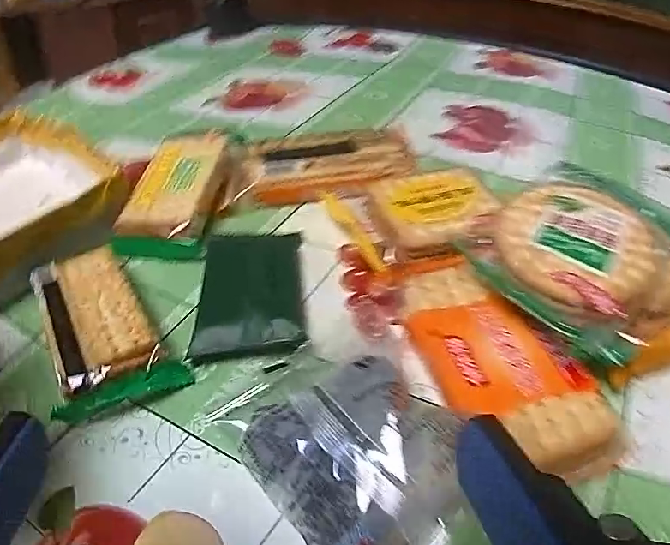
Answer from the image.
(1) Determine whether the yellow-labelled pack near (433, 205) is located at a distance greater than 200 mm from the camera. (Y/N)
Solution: Y
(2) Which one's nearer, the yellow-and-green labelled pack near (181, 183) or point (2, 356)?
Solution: point (2, 356)
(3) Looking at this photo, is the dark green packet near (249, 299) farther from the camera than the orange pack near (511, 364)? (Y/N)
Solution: Y
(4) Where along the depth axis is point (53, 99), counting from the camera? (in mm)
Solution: 482 mm
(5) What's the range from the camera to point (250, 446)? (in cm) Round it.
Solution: 17 cm
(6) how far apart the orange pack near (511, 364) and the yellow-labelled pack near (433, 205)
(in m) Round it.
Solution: 0.11 m
